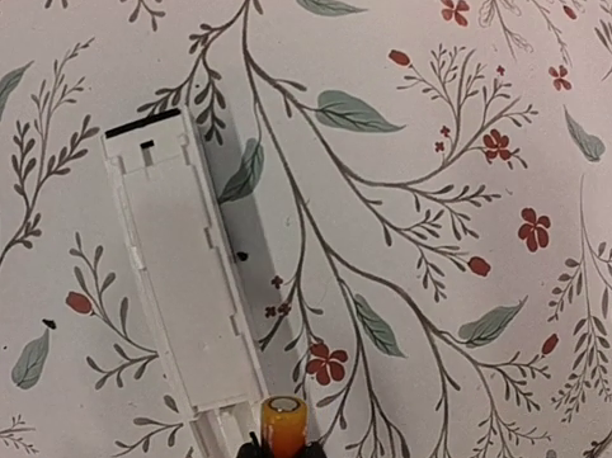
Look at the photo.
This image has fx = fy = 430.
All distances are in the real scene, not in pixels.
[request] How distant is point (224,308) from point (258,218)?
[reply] 1.5 inches.
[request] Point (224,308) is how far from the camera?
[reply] 4.8 inches.
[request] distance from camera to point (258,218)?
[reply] 5.7 inches.
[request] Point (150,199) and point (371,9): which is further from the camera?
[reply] Point (371,9).
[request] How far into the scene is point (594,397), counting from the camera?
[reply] 6.2 inches.
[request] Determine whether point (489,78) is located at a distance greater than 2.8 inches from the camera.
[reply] Yes.
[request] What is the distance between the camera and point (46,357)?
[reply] 5.4 inches.
